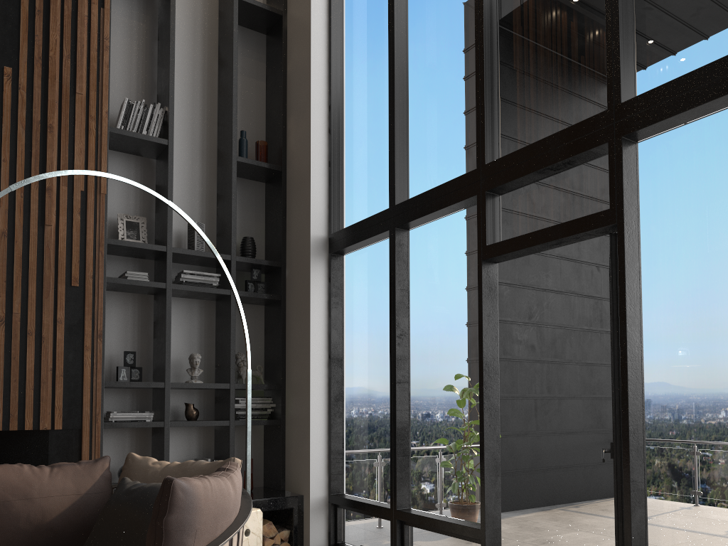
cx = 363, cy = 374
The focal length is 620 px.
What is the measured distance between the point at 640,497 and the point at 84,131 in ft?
13.5

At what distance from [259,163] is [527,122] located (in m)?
2.49

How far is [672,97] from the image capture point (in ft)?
8.56

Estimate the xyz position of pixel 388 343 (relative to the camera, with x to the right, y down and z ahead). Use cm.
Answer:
(17, -22, 443)

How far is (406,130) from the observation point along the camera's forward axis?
4316 millimetres

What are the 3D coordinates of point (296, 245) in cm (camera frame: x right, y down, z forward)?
(-55, -105, 508)

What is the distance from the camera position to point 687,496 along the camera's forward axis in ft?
8.58

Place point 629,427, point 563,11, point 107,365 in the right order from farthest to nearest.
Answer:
point 107,365
point 563,11
point 629,427

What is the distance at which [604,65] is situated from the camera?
9.87 ft

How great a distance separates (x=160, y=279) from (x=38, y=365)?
116 centimetres

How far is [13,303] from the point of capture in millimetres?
3950

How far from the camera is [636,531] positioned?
2.73 metres

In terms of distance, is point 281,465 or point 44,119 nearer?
point 44,119

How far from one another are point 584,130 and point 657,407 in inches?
53.1

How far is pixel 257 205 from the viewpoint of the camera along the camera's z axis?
17.9 ft

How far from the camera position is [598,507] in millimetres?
7069

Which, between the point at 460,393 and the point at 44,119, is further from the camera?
the point at 44,119

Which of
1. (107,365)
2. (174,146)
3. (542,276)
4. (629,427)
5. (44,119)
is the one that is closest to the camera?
(629,427)

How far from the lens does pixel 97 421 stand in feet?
13.8

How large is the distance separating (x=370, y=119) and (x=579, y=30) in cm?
189

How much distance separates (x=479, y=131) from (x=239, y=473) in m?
2.33

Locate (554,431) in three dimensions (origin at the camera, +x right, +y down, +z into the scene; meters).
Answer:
(2.22, 0.67, 7.25)

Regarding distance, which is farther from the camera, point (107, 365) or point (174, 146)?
point (174, 146)
